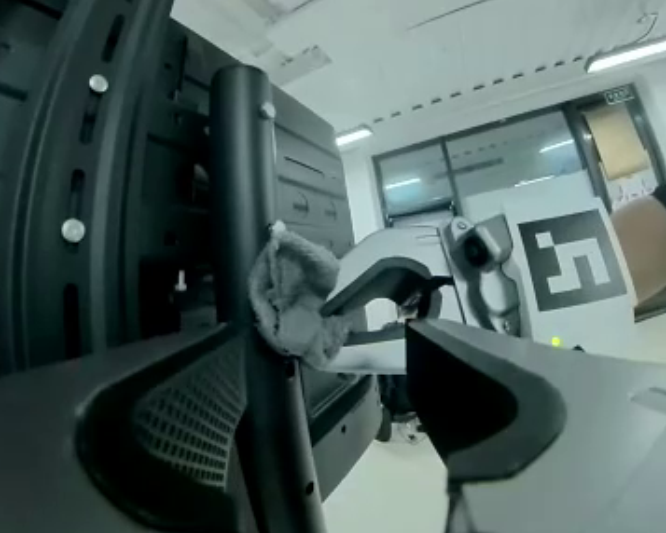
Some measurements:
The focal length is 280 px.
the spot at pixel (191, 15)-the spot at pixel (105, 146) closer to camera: spot at pixel (105, 146)
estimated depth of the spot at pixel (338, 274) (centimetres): 17.8
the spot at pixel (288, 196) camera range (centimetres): 28.9
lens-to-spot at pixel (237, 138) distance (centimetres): 17.6
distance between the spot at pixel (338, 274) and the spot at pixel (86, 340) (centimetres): 14.5
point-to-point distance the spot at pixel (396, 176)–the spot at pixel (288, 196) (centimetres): 372.4
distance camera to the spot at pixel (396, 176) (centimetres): 370.3
